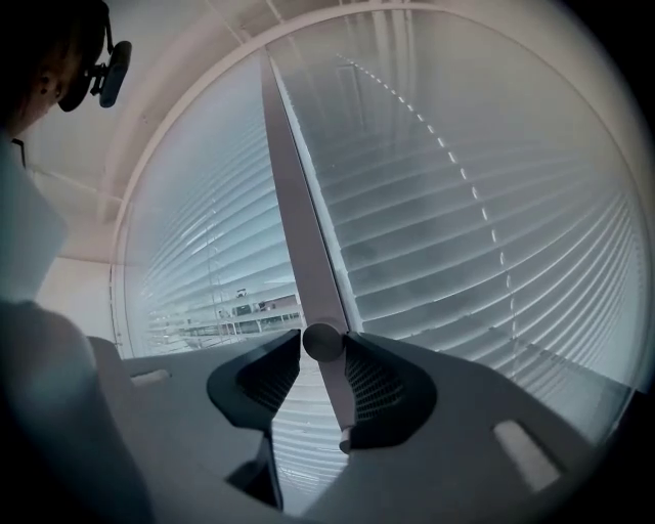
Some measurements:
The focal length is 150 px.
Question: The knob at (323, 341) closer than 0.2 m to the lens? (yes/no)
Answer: Yes

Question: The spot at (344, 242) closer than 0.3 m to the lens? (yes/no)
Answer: Yes

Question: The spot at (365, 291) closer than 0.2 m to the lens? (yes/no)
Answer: Yes

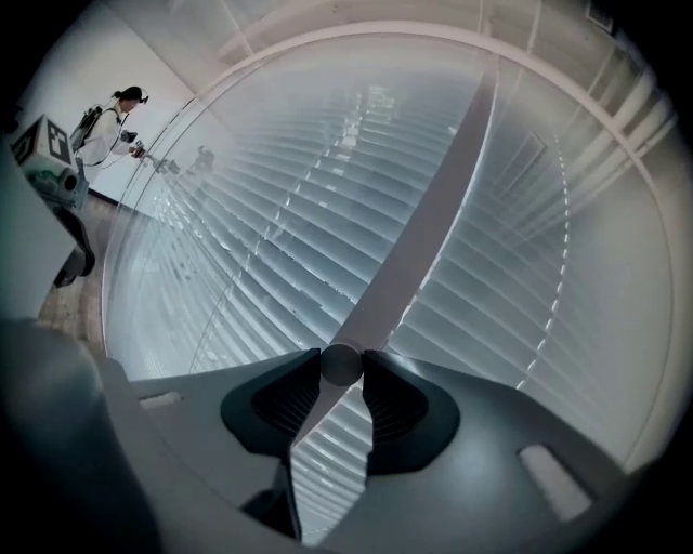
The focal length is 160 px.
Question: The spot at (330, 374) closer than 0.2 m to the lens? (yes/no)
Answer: Yes

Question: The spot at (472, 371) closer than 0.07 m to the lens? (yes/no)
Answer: No

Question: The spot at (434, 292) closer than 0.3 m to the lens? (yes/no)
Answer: Yes

